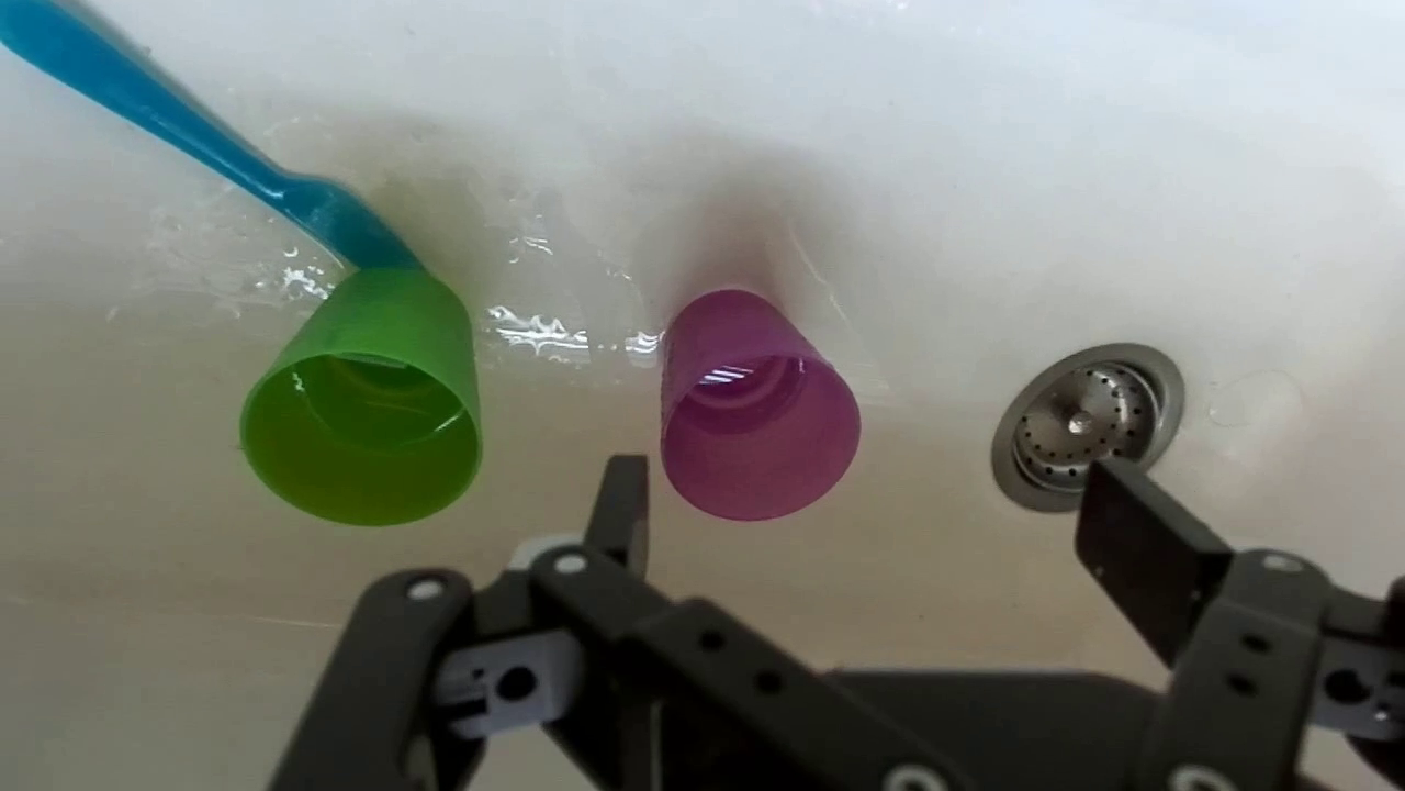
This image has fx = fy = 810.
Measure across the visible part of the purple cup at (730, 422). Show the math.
Physical size ≈ 7.3 cm
Edge pixels: (670, 481), (811, 346)
Size in the image = √((811 − 670)² + (481 − 346)²) = 195 px
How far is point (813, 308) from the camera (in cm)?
37.5
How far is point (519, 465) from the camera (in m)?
0.39
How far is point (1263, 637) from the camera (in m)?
0.09
